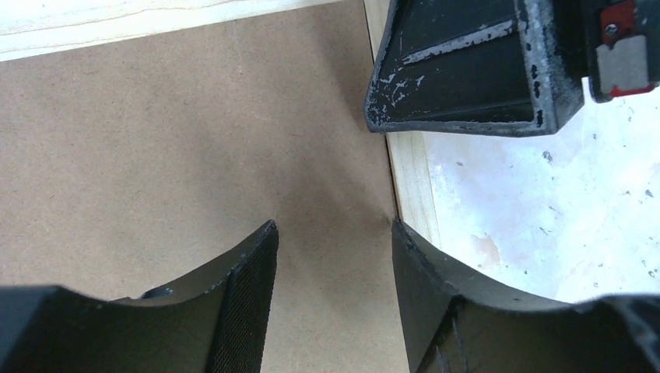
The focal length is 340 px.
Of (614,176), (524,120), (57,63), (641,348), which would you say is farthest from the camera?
(614,176)

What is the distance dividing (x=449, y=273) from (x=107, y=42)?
0.534 ft

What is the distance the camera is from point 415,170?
0.497ft

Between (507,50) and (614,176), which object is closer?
(507,50)

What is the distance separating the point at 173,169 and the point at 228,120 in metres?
0.033

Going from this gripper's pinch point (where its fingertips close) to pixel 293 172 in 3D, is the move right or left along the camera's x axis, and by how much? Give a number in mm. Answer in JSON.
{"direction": "left", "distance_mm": 19}

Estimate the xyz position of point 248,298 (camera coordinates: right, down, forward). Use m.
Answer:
(-0.024, 0.031, 0.092)

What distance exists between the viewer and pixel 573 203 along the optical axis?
6.55 inches

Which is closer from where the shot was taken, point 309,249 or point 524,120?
point 524,120

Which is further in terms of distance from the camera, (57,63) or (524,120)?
(57,63)

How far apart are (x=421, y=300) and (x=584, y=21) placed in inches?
3.11

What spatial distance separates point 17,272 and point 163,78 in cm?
11.1

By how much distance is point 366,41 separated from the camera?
0.147 m

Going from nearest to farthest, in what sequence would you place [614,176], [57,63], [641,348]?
[641,348] < [57,63] < [614,176]

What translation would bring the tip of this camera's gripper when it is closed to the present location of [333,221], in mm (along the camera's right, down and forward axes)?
(-1, -3, 6)

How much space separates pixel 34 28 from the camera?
0.140 m

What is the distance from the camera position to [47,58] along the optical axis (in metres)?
0.141

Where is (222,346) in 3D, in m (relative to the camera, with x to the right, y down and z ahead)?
(-0.024, 0.034, 0.071)

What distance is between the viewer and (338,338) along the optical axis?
16.1 cm

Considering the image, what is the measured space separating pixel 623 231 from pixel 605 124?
0.055m

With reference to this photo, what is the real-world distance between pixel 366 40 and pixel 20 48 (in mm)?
147

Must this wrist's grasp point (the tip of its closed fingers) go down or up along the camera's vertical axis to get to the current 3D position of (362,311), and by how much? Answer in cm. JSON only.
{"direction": "down", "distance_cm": 4.1}

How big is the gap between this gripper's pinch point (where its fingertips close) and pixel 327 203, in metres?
0.013

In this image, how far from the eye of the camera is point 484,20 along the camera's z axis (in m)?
0.085

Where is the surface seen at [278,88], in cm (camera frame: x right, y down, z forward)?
(-2.5, -4.3, 14.8)

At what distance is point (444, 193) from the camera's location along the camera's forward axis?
16.4 centimetres

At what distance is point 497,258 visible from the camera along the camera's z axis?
0.548 ft
